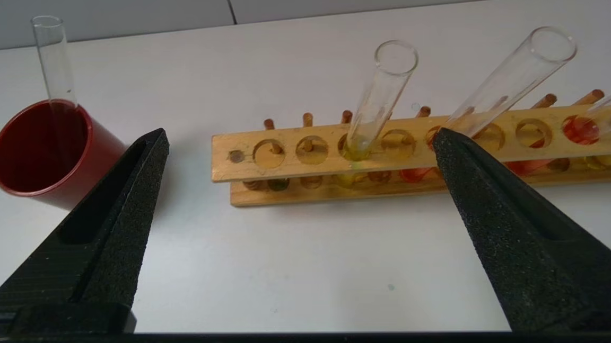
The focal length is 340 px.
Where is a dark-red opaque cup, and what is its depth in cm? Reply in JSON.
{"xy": [17, 169], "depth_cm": 27.8}
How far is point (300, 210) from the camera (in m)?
0.31
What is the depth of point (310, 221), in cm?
30.9
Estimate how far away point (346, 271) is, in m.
0.29
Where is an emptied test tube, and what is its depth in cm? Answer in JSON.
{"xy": [546, 51], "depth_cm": 14.0}
